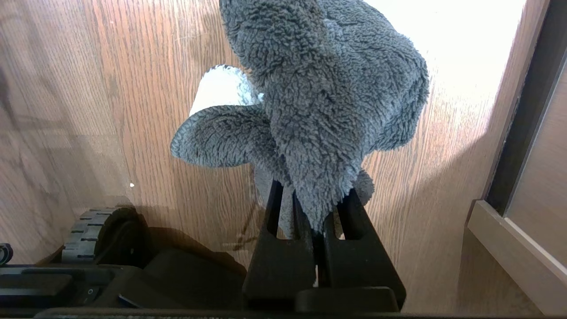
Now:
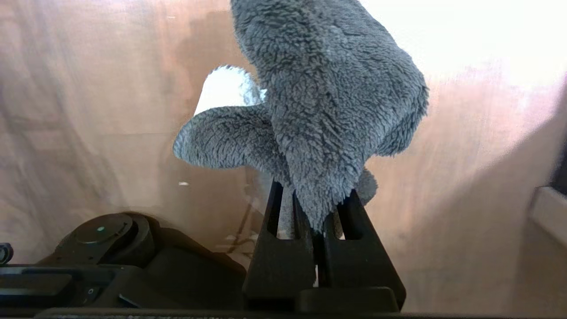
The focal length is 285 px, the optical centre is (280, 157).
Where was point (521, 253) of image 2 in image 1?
[464, 262]
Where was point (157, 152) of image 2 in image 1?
[101, 154]
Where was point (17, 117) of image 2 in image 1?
out of view
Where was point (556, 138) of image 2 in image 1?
[491, 153]
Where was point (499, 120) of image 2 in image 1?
[436, 135]
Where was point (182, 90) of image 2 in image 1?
[123, 96]
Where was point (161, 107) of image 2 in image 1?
[104, 111]
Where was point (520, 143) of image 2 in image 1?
[457, 157]
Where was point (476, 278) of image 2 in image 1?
[421, 286]
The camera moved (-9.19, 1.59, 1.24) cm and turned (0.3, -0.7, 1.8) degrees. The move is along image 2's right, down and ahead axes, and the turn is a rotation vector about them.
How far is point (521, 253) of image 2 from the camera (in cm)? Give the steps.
Match in image 1: (464, 262)
Lens distortion: too large to triangulate
Estimated depth ≈ 55.8 cm
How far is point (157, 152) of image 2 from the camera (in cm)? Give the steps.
Match in image 1: (101, 154)
Lens distortion: small
Without the rotation = (101, 154) rotated by (-0.3, 0.7, -1.8) degrees = (106, 161)
Shift in x = 106 − 157 = -51 px
Pixels from centre = 106 − 280 = -174 px
Depth = (focal length × move right − pixels from centre × move ahead) ÷ shift = (285 × (-9.19) − (-174) × 1.24) ÷ (-51) = (-2619.15 − (-215.76)) ÷ (-51) = -2403.39 ÷ (-51) = 47.1 cm
